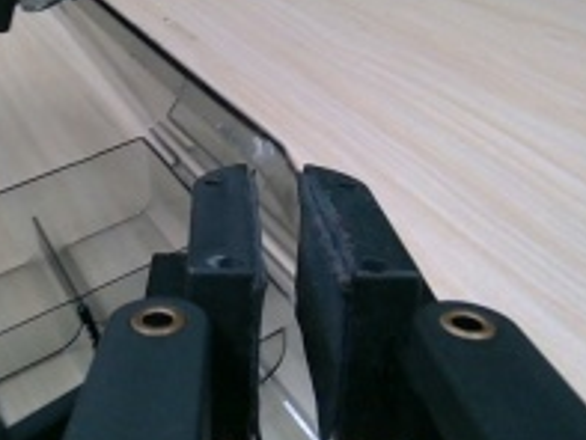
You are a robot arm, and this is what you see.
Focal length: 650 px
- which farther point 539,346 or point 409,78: Point 409,78
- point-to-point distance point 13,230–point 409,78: 26.5 cm
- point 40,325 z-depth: 24.9 cm
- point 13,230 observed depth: 28.4 cm
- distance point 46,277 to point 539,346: 21.4 cm
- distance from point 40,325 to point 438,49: 33.0 cm
